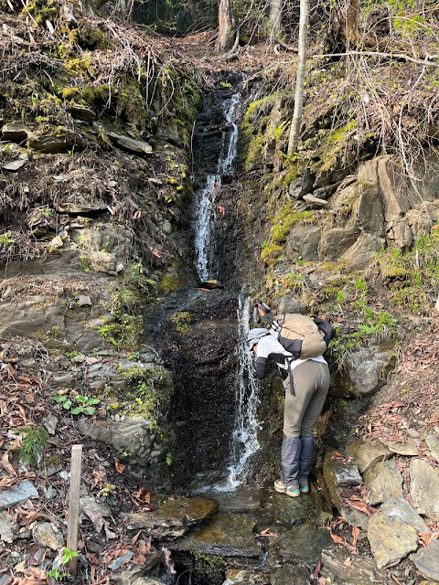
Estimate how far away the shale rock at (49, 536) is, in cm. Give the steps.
Endpoints: (32, 536), (63, 536)
Real size ≈ 27.5 cm
Size in pixels = 63 - 32 = 31 px
Focal length ≈ 380 px
Distance from the camera = focal length × real size / size in pixels = 380 × 27.5 / 31 = 337.1 cm
